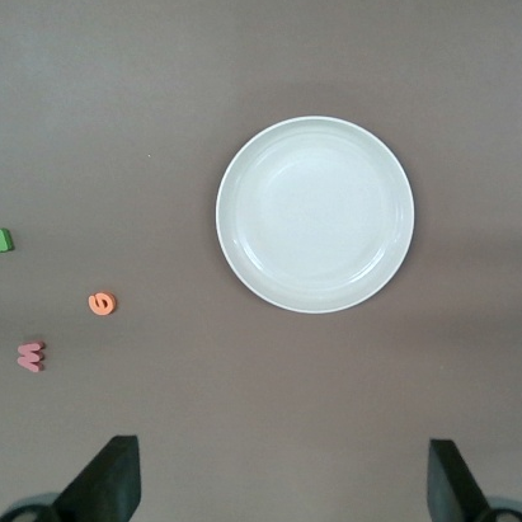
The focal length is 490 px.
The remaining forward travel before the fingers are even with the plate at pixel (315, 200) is 35.7 centimetres.
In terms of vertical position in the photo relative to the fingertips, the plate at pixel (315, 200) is further up.
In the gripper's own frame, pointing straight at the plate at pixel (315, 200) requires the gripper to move up.
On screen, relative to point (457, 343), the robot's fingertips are lower.
